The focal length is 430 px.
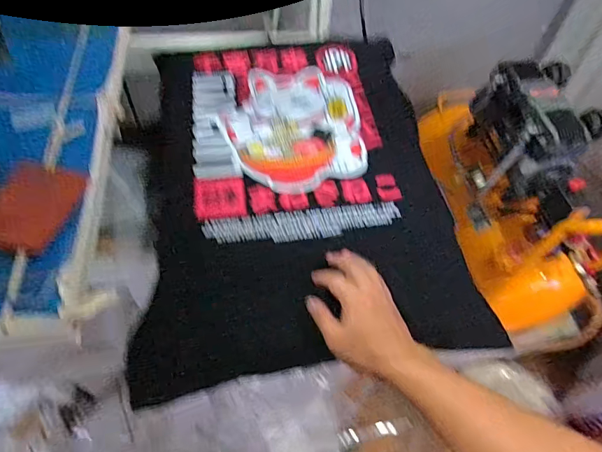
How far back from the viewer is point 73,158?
479 mm

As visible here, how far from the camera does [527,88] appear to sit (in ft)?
3.106

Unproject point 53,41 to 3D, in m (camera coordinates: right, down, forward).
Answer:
(-0.324, -0.242, 0.574)

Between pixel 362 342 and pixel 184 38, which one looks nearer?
pixel 362 342

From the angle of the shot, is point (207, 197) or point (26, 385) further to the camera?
point (26, 385)

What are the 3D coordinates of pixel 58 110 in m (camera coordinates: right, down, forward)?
(-0.287, -0.136, 0.519)

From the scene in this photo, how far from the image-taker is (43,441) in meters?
1.259

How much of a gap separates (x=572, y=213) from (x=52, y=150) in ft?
3.128

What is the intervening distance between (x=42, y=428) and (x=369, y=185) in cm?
124.4

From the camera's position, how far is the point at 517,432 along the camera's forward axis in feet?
1.115

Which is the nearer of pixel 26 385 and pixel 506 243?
pixel 506 243

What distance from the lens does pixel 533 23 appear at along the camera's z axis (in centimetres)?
135.3

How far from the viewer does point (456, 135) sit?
1.186m

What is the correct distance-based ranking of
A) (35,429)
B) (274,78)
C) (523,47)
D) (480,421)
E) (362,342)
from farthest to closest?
(523,47), (35,429), (274,78), (362,342), (480,421)

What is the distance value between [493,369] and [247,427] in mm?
795

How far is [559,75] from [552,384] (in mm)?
987

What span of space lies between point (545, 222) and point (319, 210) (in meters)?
0.634

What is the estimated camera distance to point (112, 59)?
61.5cm

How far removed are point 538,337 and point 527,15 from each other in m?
1.025

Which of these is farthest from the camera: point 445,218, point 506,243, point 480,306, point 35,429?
point 35,429

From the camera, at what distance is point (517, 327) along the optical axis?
120.5 cm

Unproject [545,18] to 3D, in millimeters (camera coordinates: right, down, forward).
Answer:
(769, -653, 1309)

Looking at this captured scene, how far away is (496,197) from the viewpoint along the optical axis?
1067 millimetres
